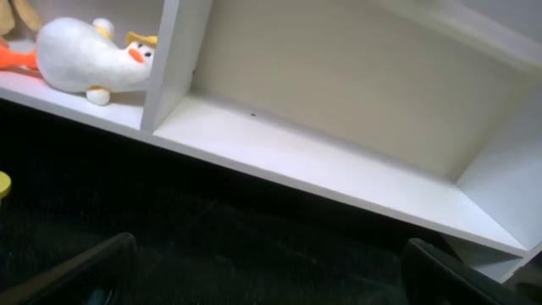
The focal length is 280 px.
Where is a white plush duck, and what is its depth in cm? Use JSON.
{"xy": [83, 63], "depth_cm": 29.2}
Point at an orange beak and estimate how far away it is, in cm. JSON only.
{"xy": [134, 53], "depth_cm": 30.7}
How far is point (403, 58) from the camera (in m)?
0.454
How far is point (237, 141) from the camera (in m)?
0.360
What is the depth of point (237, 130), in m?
0.390
